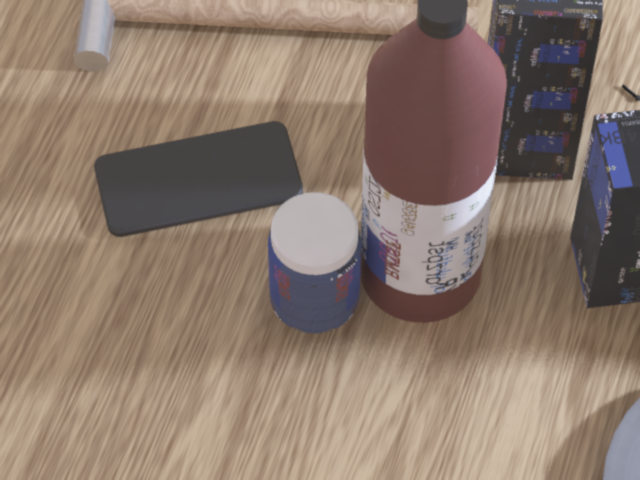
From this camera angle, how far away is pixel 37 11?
1656 mm

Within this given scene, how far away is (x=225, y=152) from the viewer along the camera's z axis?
1578 millimetres

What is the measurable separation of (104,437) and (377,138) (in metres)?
0.30

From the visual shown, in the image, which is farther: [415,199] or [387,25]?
[387,25]

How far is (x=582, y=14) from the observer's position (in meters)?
1.41

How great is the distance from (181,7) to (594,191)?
0.38 m

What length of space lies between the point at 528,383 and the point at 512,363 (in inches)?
0.74

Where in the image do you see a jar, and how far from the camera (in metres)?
(314,262), 1.427 metres

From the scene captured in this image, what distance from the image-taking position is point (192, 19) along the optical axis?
64.30 inches

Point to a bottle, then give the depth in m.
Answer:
[429, 163], 1.338 m

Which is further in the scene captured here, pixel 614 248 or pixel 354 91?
pixel 354 91

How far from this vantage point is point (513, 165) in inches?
61.55

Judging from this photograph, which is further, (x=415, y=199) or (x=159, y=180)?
(x=159, y=180)

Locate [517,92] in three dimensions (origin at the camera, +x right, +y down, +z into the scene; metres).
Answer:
(0.138, -0.103, 1.485)

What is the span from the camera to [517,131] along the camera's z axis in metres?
1.53

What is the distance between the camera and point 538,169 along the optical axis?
61.65 inches

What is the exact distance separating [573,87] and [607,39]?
180mm

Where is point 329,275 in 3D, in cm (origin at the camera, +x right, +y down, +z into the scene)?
(0.6, 2.4, 144.1)

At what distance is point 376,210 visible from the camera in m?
1.42
